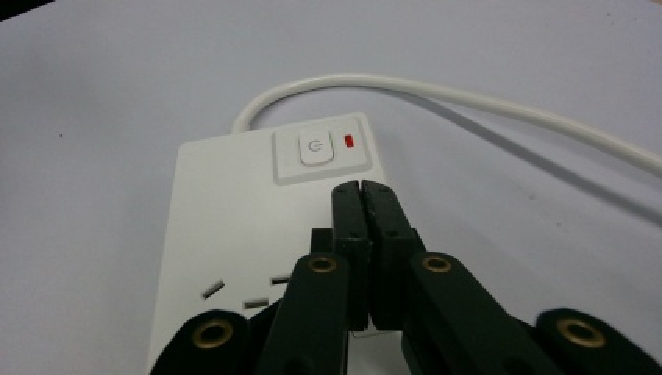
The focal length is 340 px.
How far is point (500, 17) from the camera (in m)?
0.22
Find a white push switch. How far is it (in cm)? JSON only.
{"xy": [314, 147], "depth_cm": 13.6}
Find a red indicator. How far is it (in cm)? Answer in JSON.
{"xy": [350, 141], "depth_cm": 13.7}
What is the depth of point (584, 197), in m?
0.14
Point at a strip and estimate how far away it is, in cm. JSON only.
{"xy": [227, 227], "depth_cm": 12.3}
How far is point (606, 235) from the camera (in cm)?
13.2
